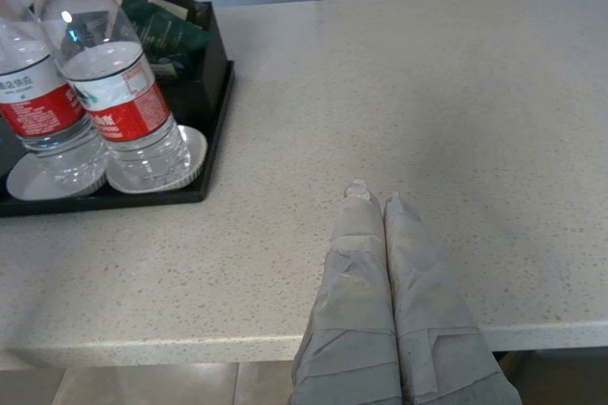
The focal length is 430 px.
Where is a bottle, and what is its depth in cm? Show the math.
Pixel: (92, 37)
Opposite edges: (84, 106), (153, 75)
Size in pixels = √((153 - 84)² + (106 - 75)²) = 76 px
Physical size ≈ 5.8 cm
Distance from the camera = focal length × physical size / size in pixels = 430 × 5.8 / 76 = 32.8 cm
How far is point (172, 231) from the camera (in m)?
0.337
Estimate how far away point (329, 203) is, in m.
0.349
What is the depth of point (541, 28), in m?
0.523
